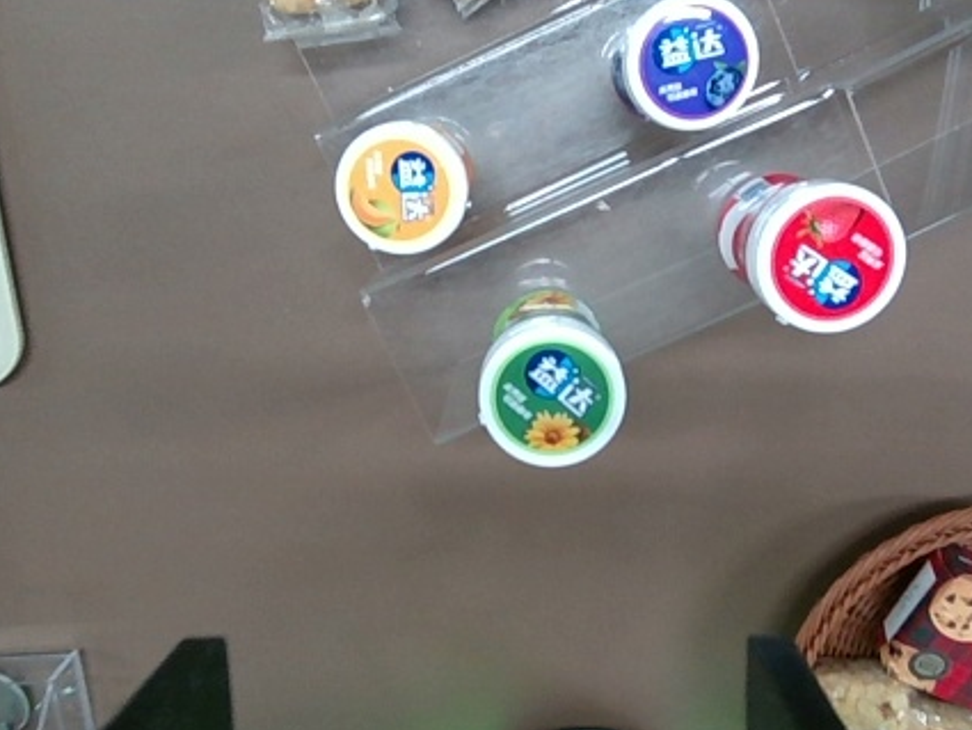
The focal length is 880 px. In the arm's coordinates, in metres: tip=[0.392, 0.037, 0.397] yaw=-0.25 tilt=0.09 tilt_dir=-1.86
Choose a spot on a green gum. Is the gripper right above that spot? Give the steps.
Green gum: at (552, 394)
Where the gripper would land: (528, 383)
Offset right in the picture ≈ 0.009 m
Offset up in the picture ≈ -0.005 m
Picture right, in the arm's axes = (cos(yaw), sin(yaw)) = (cos(-0.25), sin(-0.25)) = (0.969, -0.247)
Picture up, in the arm's axes = (-sin(yaw), cos(yaw)) = (0.247, 0.969)
Move = offset right · picture right + offset up · picture up = 0.009 · (0.969, -0.247) + (-0.005) · (0.247, 0.969) = (0.007, -0.007) m
Target = tip + move = (0.392, 0.037) + (0.007, -0.007) = (0.399, 0.030) m
Length of the move = √(0.007² + (-0.007)²) = 0.010 m
Lined up (within 0.02 m)? 0.010 < 0.02, so yes
